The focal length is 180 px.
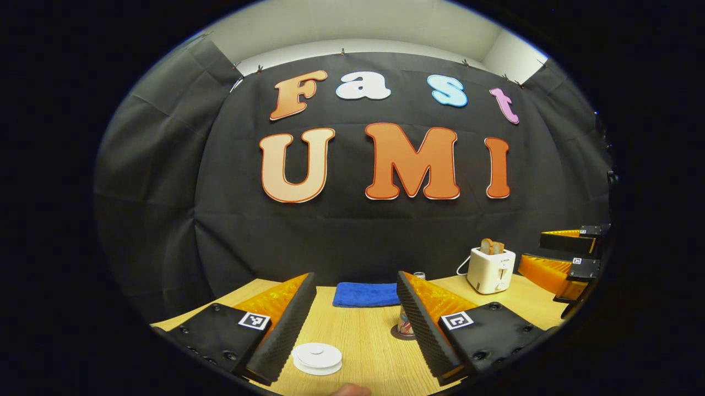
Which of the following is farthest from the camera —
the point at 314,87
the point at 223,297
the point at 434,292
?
the point at 314,87

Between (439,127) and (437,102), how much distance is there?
158 millimetres

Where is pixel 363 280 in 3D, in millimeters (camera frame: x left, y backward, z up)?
(-36, -615, -346)

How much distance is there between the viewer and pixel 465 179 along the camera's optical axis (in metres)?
0.56

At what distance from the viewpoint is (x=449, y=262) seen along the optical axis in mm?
588

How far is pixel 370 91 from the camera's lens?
0.61 meters

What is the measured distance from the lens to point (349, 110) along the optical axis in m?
0.61

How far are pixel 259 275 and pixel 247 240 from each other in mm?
187

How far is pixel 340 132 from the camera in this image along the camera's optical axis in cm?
61.3

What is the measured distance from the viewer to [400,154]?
22.81 inches

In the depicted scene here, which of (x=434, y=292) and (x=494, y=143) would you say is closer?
(x=434, y=292)

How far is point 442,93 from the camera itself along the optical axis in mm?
589

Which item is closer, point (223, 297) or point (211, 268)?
point (223, 297)

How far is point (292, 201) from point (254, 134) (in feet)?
1.28

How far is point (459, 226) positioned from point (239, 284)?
973 millimetres

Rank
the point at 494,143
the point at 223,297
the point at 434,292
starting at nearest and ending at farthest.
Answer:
1. the point at 434,292
2. the point at 223,297
3. the point at 494,143

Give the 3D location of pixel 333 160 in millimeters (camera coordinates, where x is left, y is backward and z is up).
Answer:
(73, -613, 166)

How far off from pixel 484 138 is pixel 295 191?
811mm

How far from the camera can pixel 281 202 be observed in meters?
0.63

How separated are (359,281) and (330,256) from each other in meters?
0.16

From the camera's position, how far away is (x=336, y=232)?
615 mm

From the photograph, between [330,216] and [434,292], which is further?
[330,216]

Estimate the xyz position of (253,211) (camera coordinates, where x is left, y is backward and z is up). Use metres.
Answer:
(0.399, -0.621, -0.047)
